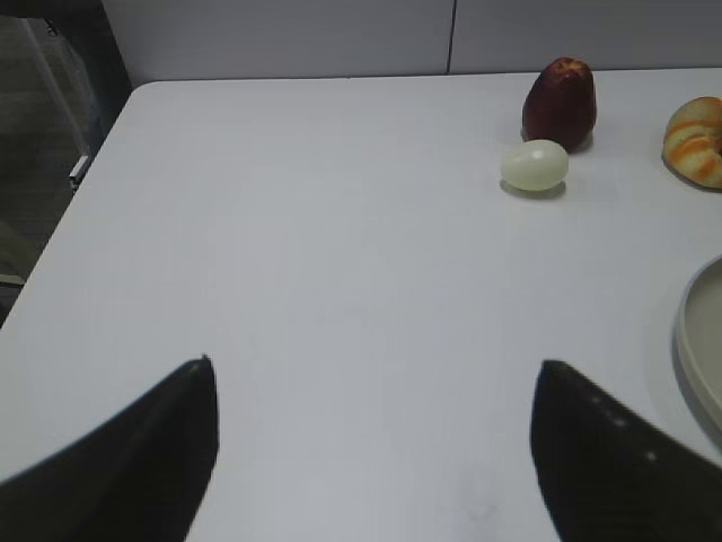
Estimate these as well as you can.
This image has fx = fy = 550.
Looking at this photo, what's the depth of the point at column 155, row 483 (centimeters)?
8.9 cm

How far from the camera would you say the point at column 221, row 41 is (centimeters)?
64.1 cm

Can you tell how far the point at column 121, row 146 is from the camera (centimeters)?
58.8 cm

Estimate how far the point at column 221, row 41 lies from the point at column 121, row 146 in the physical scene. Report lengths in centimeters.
16.9 cm

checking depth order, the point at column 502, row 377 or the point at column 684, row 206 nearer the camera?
the point at column 502, row 377

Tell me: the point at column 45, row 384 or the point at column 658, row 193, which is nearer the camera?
the point at column 45, row 384

